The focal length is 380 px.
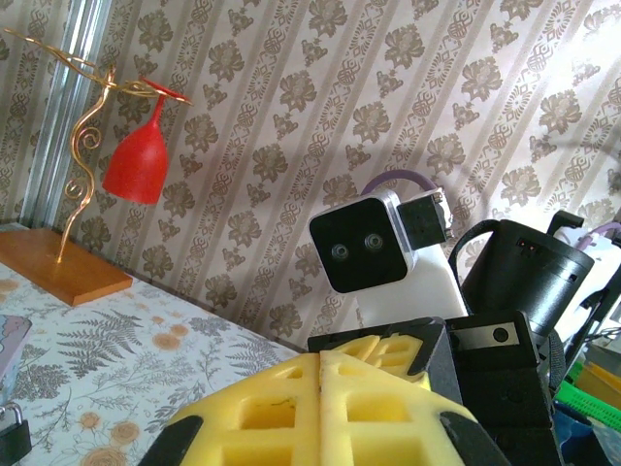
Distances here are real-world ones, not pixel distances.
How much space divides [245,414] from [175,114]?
2.360 feet

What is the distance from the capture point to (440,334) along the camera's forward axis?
0.444 feet

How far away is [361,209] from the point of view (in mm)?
171

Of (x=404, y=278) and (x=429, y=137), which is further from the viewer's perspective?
(x=429, y=137)

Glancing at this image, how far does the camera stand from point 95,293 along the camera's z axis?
0.587 metres

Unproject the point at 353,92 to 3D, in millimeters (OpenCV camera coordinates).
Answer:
(69, -245, 655)

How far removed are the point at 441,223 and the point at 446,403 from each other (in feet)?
0.378

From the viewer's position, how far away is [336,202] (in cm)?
69.0

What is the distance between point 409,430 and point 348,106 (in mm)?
654

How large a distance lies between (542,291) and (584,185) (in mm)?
554

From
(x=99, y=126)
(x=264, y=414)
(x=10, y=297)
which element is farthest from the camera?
(x=99, y=126)

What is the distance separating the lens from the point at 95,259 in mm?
665

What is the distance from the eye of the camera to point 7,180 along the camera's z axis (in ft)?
2.217

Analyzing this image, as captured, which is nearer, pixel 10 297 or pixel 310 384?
pixel 310 384

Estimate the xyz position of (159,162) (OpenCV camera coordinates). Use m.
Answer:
(-0.229, -0.105, 0.558)

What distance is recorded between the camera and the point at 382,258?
174 mm

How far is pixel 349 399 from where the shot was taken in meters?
0.070
